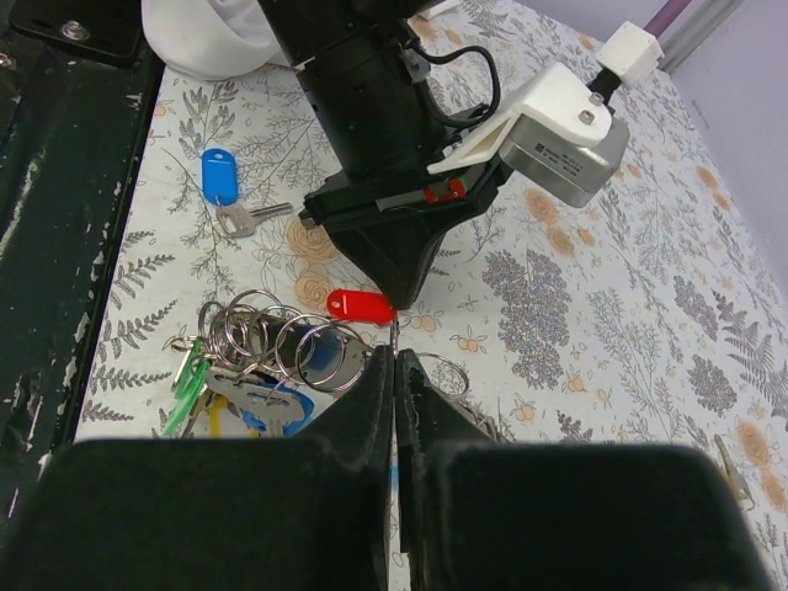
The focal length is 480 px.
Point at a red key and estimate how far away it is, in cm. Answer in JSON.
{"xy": [353, 307], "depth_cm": 31.1}
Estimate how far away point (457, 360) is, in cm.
33.3
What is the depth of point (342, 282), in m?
0.32
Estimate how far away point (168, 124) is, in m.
0.32
